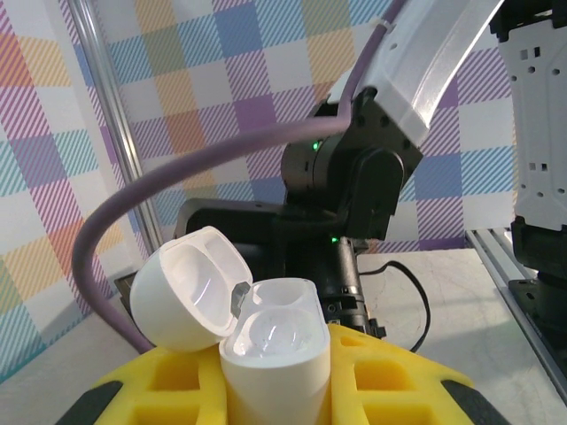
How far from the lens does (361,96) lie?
20.8cm

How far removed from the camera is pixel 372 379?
69 mm

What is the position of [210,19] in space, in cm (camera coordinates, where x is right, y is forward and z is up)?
(-13.9, 70.7, 39.9)

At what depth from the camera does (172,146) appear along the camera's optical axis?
2.709 feet

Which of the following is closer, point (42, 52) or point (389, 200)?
point (389, 200)

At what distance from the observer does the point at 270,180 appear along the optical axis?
2.588 ft

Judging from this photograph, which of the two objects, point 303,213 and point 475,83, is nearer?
point 303,213

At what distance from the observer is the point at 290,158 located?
242 millimetres

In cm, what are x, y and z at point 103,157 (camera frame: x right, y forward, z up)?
(-40.3, 79.5, 13.0)

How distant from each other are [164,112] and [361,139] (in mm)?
705

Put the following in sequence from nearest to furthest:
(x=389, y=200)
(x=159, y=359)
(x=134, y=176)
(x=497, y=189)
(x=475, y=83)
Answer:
(x=159, y=359) → (x=389, y=200) → (x=475, y=83) → (x=497, y=189) → (x=134, y=176)

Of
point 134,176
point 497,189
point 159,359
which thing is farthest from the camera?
point 134,176

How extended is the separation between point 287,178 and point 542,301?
1.194 feet

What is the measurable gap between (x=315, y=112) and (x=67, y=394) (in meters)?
0.490

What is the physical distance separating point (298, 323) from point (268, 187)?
734mm

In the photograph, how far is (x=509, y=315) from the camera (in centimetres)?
44.3

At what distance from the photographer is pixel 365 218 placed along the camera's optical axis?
0.200 m

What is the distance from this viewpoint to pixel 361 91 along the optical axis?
212 millimetres

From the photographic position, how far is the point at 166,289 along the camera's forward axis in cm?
6.0

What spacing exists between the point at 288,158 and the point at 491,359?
1.101 ft

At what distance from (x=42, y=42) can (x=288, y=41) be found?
0.481 meters

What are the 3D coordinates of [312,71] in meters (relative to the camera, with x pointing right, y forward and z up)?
(0.067, 0.691, 0.284)

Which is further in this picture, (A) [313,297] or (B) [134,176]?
(B) [134,176]
